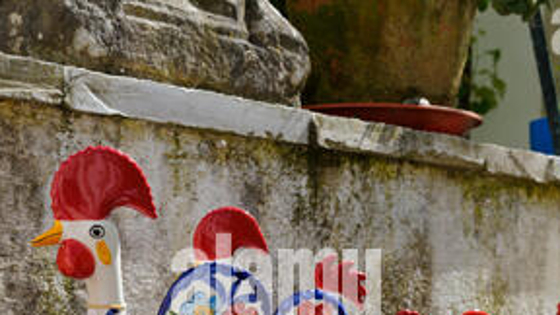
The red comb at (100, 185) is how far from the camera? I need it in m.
1.220 m

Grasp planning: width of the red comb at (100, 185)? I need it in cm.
7.7 cm

